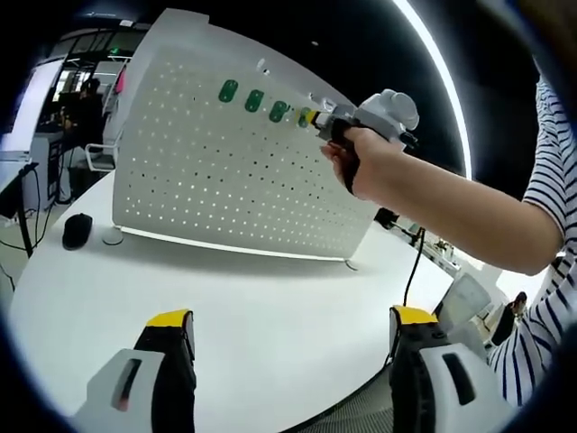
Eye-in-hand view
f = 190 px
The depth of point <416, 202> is fifteen centimetres.
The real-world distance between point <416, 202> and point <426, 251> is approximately three hundred forty-two centimetres.
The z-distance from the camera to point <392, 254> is one hundred two centimetres.
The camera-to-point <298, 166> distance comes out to forty centimetres.
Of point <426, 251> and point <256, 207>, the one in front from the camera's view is point <256, 207>.
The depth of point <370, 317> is thirty-nine centimetres.
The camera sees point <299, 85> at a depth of two hundred fifty centimetres.
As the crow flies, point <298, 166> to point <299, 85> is two hundred ninety-six centimetres.
